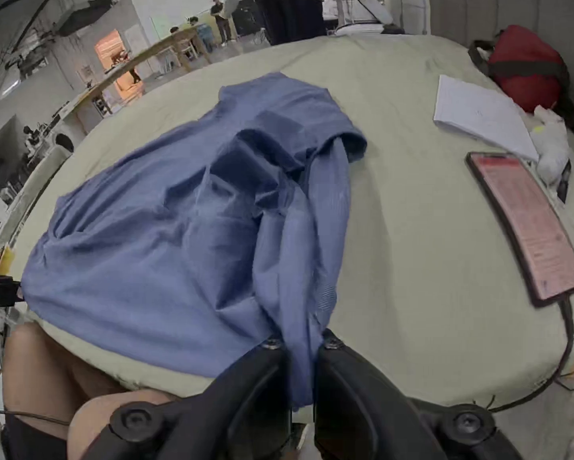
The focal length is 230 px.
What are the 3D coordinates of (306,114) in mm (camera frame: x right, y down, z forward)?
(21, -132, 238)

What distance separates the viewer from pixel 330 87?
325 mm

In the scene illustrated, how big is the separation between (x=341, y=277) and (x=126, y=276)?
0.670 ft

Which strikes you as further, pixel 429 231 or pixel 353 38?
pixel 353 38

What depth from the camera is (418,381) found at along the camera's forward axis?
9.7cm

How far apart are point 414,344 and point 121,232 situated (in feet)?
0.97

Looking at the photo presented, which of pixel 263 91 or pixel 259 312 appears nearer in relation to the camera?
pixel 259 312

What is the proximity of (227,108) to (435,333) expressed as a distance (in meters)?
0.41

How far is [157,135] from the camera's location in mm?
387

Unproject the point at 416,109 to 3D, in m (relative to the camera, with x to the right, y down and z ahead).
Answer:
(0.172, -0.166, 0.244)

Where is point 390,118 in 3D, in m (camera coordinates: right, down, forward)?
(0.126, -0.140, 0.240)

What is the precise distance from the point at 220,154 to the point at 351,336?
0.584 feet

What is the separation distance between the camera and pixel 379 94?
0.28 metres

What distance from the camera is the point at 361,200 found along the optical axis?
0.18 m

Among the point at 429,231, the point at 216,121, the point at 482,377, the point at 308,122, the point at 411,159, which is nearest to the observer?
the point at 482,377

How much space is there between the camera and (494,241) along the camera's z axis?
12.9 centimetres

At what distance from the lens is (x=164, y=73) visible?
16.368 ft

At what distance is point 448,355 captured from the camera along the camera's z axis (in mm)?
99

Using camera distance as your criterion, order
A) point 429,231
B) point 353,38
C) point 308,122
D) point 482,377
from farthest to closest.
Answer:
point 353,38
point 308,122
point 429,231
point 482,377

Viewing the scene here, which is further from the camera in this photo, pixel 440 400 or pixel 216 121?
pixel 216 121

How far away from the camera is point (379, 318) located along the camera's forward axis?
4.96 inches

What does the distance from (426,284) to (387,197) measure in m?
0.08
